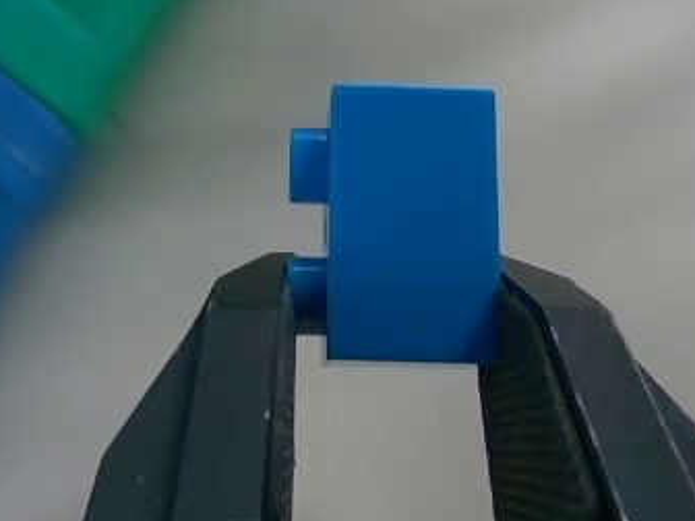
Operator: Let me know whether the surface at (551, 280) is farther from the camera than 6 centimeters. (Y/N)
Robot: Y.
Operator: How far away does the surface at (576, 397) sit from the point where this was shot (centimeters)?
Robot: About 6.7 centimeters.
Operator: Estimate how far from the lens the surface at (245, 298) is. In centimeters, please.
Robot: About 7.8 centimeters.
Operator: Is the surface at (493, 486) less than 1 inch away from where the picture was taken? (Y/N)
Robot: N.
